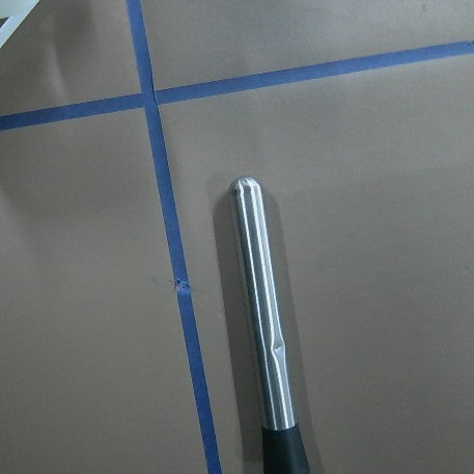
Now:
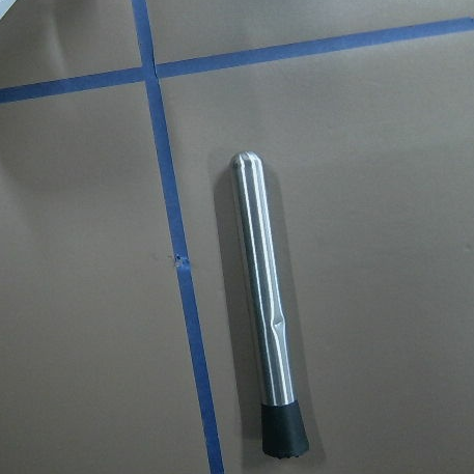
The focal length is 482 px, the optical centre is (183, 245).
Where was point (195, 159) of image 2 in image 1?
[195, 184]
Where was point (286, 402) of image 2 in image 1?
[287, 427]
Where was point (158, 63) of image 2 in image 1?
[157, 89]
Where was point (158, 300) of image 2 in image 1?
[158, 324]
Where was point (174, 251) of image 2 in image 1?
[174, 275]
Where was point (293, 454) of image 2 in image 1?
out of view
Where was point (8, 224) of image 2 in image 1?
[9, 250]
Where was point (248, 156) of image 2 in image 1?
[247, 182]
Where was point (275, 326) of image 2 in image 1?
[275, 350]
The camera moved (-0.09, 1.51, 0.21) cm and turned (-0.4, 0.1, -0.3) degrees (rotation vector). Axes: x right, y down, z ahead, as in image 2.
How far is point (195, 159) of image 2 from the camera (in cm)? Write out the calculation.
Same point in image 1: (195, 184)
Lens distortion: small
With the camera's turn undone = (195, 184) rotated by (0.4, -0.1, 0.3) degrees = (194, 181)
Parallax in y = 181 − 159 = 22 px
Pixels from centre = 181 − 245 = -64 px
Depth = (focal length × move down − pixels from centre × move ahead) ÷ parallax = (482 × 1.51 − (-64) × 0.21) ÷ 22 = (727.82 − (-13.44)) ÷ 22 = 741.26 ÷ 22 = 33.7 cm
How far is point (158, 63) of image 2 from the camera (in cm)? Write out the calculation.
Same point in image 1: (157, 89)
Lens distortion: small
With the camera's turn undone = (157, 89) rotated by (0.4, -0.1, 0.3) degrees = (157, 85)
Parallax in y = 85 − 63 = 22 px
Pixels from centre = 85 − 245 = -160 px
Depth = (focal length × move down − pixels from centre × move ahead) ÷ parallax = (482 × 1.51 − (-160) × 0.21) ÷ 22 = (727.82 − (-33.6)) ÷ 22 = 761.42 ÷ 22 = 34.6 cm
